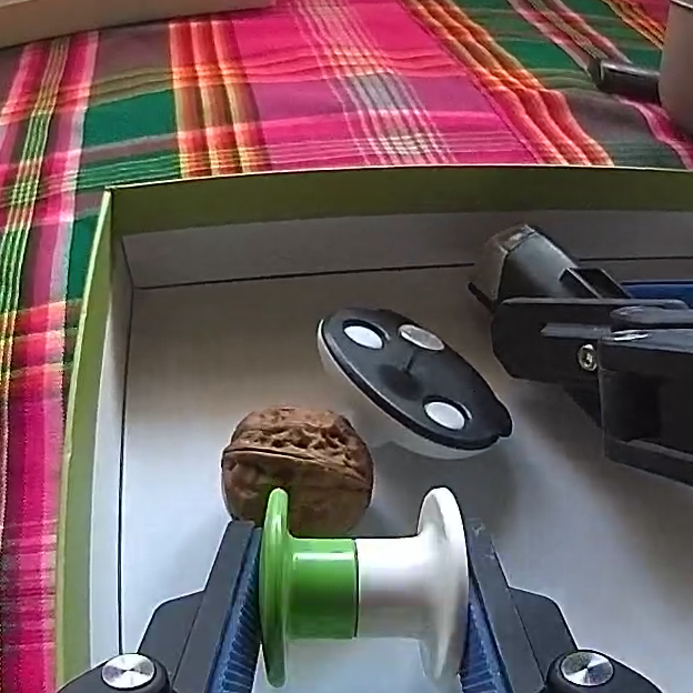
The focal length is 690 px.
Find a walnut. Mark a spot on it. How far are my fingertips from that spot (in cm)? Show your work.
Where the fingertips would meet: at (350, 543), depth ≈ 13.1 cm
Walnut: at (311, 454), depth ≈ 12.6 cm
Forward = object depth − fingertip depth = 12.6 − 13.1 = -0.5 cm
Right of the fingertips ≈ -0.7 cm
Down from the fingertips ≈ -1.8 cm
Total distance = √(forward² + right² + down²) = √((-0.5)² + (-0.7)² + (-1.8)²) = 2.0 cm
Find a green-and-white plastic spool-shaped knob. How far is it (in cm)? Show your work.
Pixel: (318, 584)
Opposite edges: (259, 587), (467, 586)
Span in the image = √((467 − 259)² + (587 − 586)²) = 208 px
Real span ≈ 3.1 cm
Depth = focal length × real span / span in the image = 690 × 3.1 / 208 = 10.3 cm
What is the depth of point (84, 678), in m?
0.074
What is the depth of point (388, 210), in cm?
17.4
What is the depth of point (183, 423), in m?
0.155
